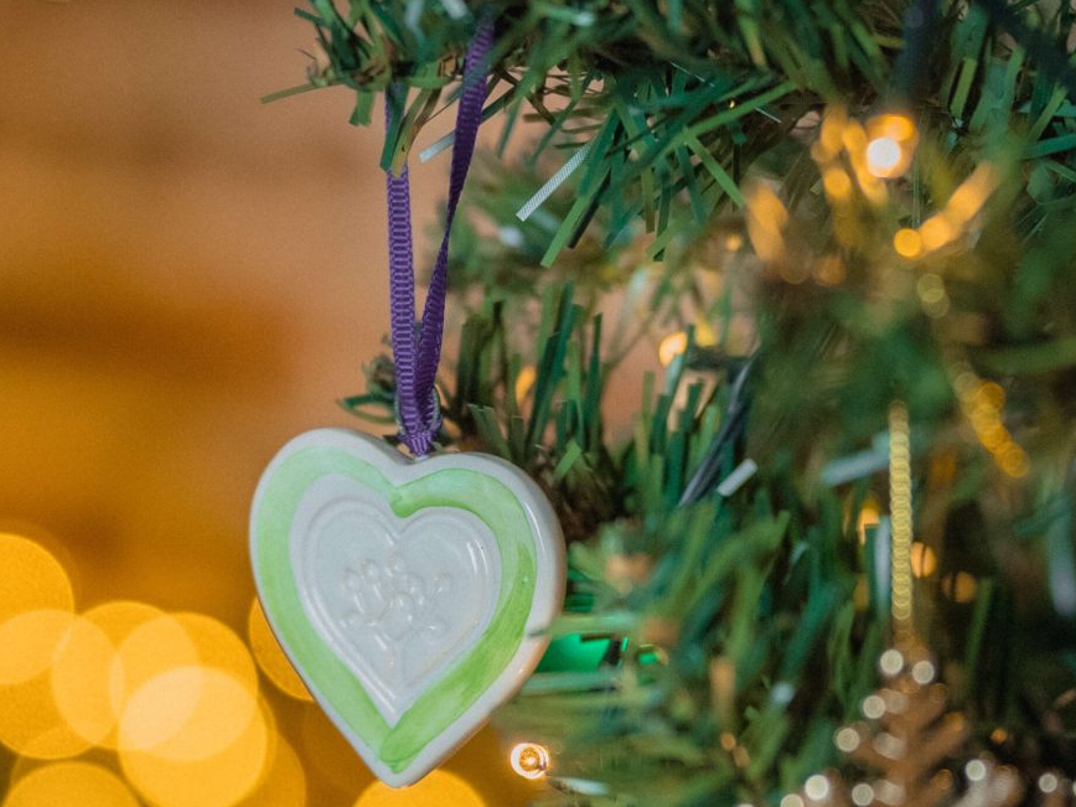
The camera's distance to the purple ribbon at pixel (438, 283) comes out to 33.2 centimetres.
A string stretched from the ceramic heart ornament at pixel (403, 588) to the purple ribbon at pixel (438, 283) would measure 4.8 centimetres.
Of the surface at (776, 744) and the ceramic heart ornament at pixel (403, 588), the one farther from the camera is the ceramic heart ornament at pixel (403, 588).
